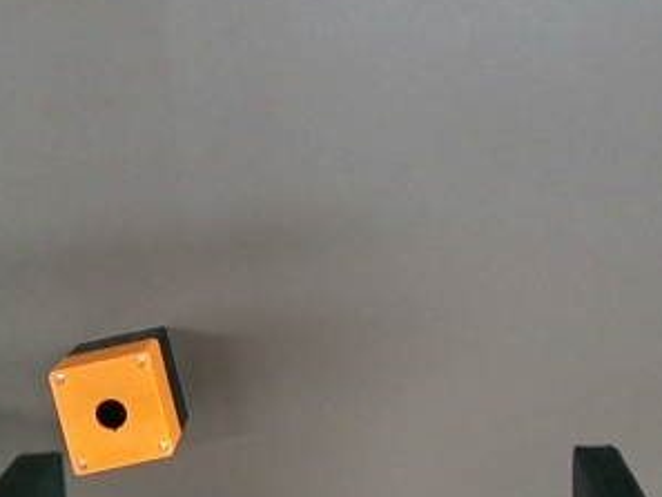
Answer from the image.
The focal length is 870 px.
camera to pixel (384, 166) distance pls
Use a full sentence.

The distance between the camera and pixel (384, 166) comes out to 65.6 centimeters.

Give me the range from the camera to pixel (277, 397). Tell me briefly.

Pixel (277, 397) is at a depth of 69.6 centimeters.

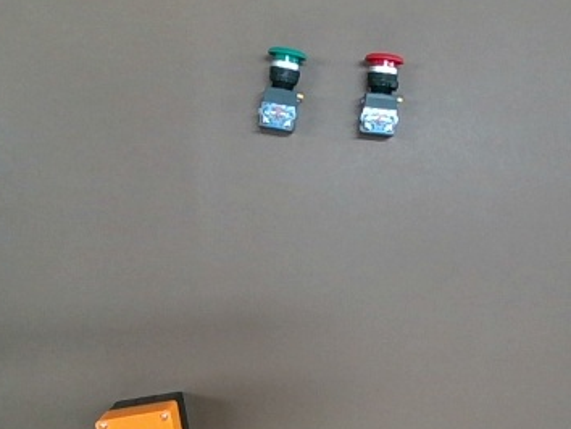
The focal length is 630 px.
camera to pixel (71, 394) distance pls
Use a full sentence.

The distance between the camera and pixel (71, 394) comes out to 66.0 centimeters.

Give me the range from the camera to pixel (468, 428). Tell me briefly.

Pixel (468, 428) is at a depth of 64.7 centimeters.

